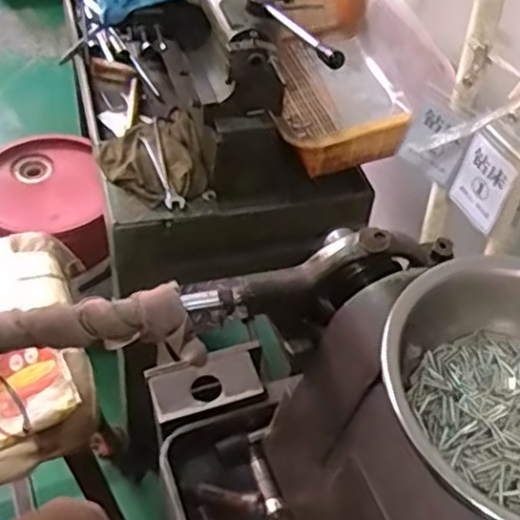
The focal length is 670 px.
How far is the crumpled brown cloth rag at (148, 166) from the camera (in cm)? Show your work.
Edges: (96, 159), (215, 159)
Real size ≈ 16.5 cm
Size in pixels = 215 − 96 = 119 px
Depth = focal length × real size / size in pixels = 670 × 16.5 / 119 = 92.9 cm
